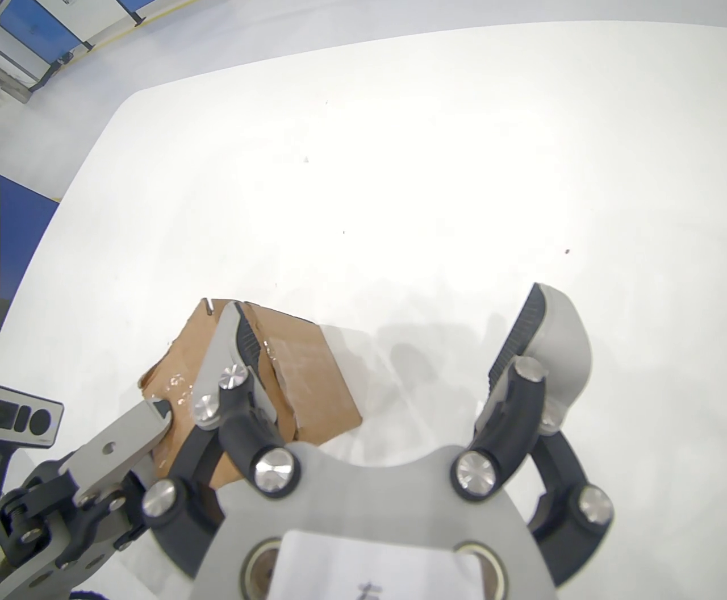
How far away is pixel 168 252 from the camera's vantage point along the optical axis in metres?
0.304

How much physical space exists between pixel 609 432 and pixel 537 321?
0.121m

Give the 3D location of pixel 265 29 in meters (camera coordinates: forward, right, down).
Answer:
(1.853, -0.770, -1.863)

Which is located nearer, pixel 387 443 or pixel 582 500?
pixel 582 500

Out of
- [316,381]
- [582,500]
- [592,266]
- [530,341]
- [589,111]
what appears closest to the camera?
[582,500]

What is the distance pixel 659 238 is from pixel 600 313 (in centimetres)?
6.4

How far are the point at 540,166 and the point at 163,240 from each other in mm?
393

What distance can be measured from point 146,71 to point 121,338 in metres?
3.395

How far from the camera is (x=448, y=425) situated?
17.1cm

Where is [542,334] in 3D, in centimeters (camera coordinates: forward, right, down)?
(8.3, 5.2, 1.4)

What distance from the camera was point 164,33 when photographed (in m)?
2.521

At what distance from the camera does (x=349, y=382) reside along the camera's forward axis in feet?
0.648

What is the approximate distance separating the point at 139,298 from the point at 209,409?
311 millimetres

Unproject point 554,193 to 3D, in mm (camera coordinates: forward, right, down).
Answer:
(198, 133, -69)

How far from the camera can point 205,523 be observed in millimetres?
57

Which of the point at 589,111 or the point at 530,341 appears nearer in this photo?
the point at 530,341

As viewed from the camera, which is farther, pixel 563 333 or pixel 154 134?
pixel 154 134

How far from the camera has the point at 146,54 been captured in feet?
8.107

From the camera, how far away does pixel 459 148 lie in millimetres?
234

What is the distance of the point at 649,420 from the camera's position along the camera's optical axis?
142mm

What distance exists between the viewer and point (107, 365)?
0.277 meters

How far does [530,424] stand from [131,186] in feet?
1.762

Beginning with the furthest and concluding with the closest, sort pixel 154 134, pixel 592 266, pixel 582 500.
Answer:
pixel 154 134 → pixel 592 266 → pixel 582 500
